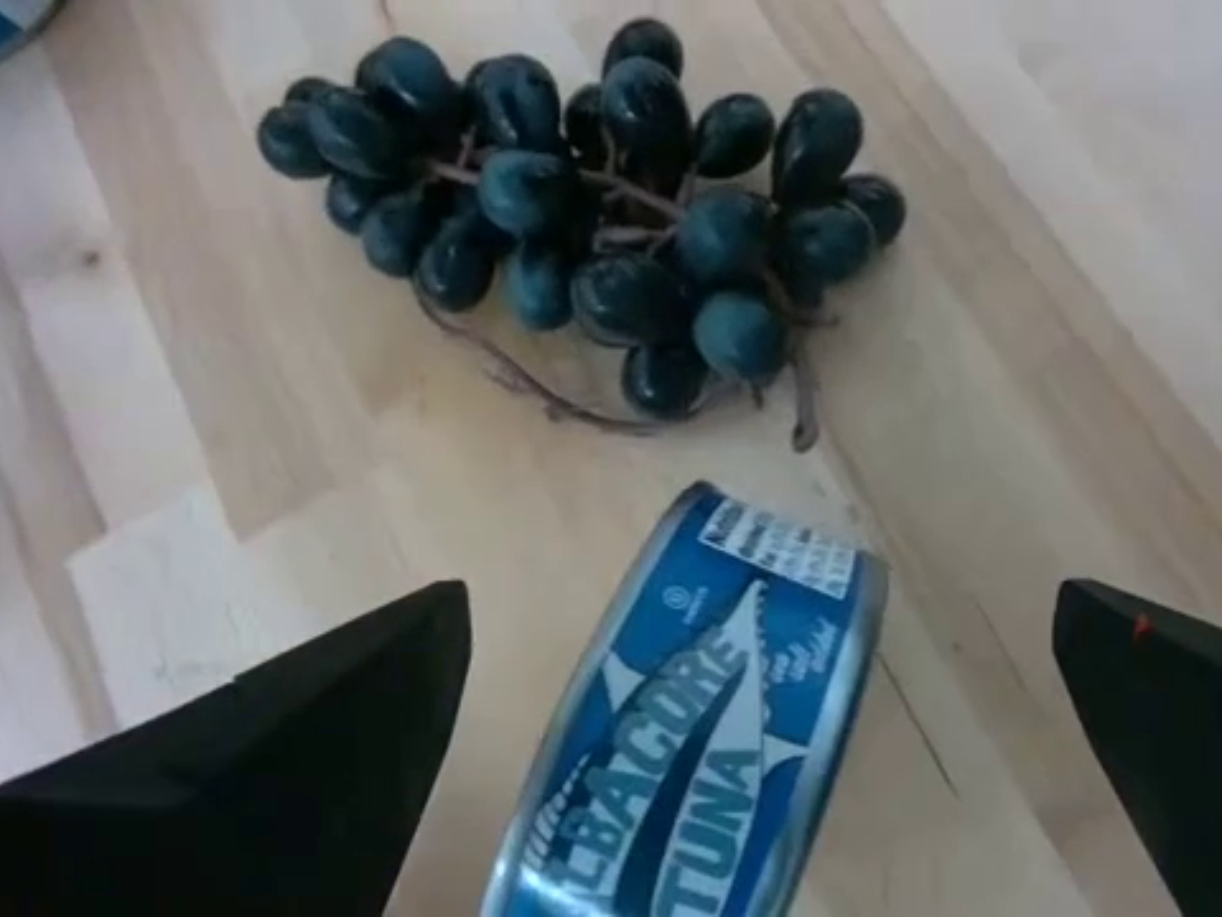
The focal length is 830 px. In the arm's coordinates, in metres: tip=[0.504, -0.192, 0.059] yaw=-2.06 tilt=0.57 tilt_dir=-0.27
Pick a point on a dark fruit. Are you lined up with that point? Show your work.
Dark fruit: pixel (823, 128)
Going straight down, the gripper lands at: (768, 609)
Error right in the image ≈ 0.011 m
Error up in the image ≈ 0.096 m
Image right, in the arm's axes = (cos(yaw), sin(yaw)) = (cos(-2.06), sin(-2.06)) = (-0.470, -0.883)
Image up, in the arm's axes = (-sin(yaw), cos(yaw)) = (0.883, -0.470)
Move = error right × image right + error up × image up = 0.011 × (-0.470, -0.883) + 0.096 × (0.883, -0.470) = (0.080, -0.055) m
New position = tip + move = (0.504, -0.192) + (0.080, -0.055) = (0.584, -0.247) m
Length of the move = √(0.080² + (-0.055)²) = 0.097 m
Lined up (within 0.02 m)? 0.097 ≥ 0.02, so no
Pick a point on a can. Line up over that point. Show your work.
Can: pixel (665, 824)
Going straight down, the gripper lands at: (768, 609)
Error right in the image ≈ -0.012 m
Error up in the image ≈ -0.024 m
Image right, in the arm's axes = (cos(yaw), sin(yaw)) = (cos(-2.06), sin(-2.06)) = (-0.470, -0.883)
Image up, in the arm's axes = (-sin(yaw), cos(yaw)) = (0.883, -0.470)
Move = error right × image right + error up × image up = -0.012 × (-0.470, -0.883) + (-0.024) × (0.883, -0.470) = (-0.016, 0.022) m
New position = tip + move = (0.504, -0.192) + (-0.016, 0.022) = (0.488, -0.170) m
Length of the move = √((-0.016)² + 0.022²) = 0.027 m
Already lined up (within 0.02 m)? 0.027 ≥ 0.02, so no
